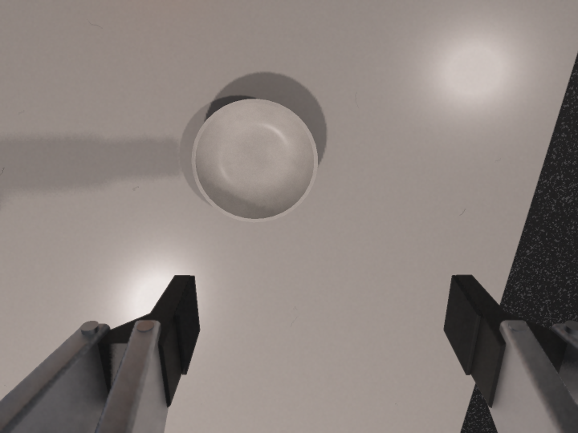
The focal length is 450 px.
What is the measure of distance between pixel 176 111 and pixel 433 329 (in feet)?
1.03

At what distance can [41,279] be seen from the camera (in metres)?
0.40

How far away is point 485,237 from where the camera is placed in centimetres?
41.0

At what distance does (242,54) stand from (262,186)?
0.10 metres

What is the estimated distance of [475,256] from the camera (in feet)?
1.36

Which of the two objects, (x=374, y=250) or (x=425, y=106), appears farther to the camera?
(x=374, y=250)

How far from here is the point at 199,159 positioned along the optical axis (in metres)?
0.35

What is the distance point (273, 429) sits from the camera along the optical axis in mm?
473

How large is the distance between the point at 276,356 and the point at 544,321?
4.582 feet

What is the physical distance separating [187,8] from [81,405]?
0.30 m

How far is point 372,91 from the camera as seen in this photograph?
0.36 m

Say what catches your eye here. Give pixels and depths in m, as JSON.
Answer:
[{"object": "bowl", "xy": [254, 160], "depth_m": 0.369}]

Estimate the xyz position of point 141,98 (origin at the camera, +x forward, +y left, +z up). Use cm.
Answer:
(35.1, 11.5, 9.2)

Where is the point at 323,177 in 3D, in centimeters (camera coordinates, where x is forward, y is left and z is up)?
(38.1, -2.9, 3.3)

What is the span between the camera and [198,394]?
0.45 meters

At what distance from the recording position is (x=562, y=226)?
1.39 metres

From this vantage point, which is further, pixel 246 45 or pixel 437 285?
pixel 437 285
